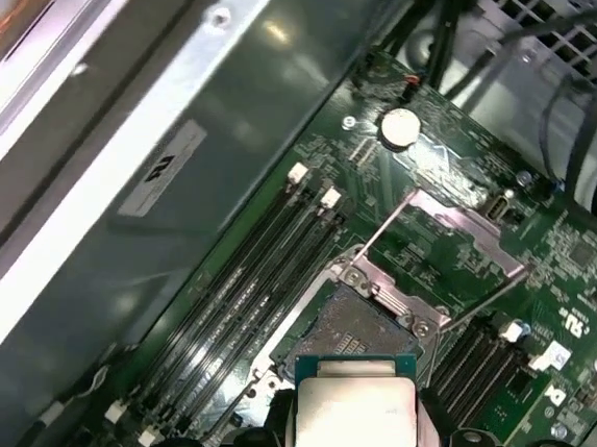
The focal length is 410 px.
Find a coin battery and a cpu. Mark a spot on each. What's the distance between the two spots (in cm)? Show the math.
Coin battery: pixel (398, 125), depth ≈ 21.9 cm
Cpu: pixel (352, 423), depth ≈ 14.8 cm
Offset across the image ≈ 13.0 cm
Depth offset = 21.9 - 14.8 = 7.1 cm
Distance = √(offset across the image² + depth offset²) = √(13.0² + 7.1²) = 14.8 cm
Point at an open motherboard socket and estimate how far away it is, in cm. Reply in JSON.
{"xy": [349, 324], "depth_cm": 22.0}
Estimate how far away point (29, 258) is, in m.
0.068
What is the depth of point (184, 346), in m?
0.218
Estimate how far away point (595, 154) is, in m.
0.243
